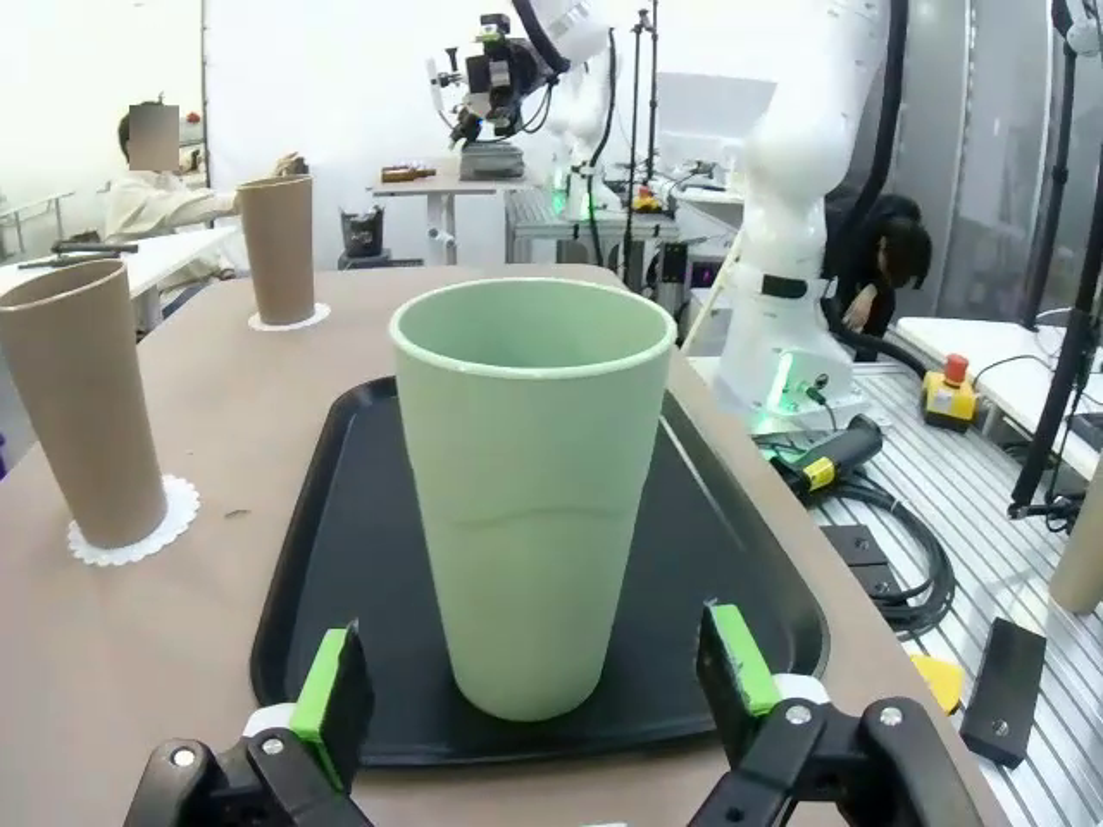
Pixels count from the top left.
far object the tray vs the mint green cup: The tray.
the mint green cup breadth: 7 cm.
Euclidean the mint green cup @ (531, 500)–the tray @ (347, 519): 21 cm.
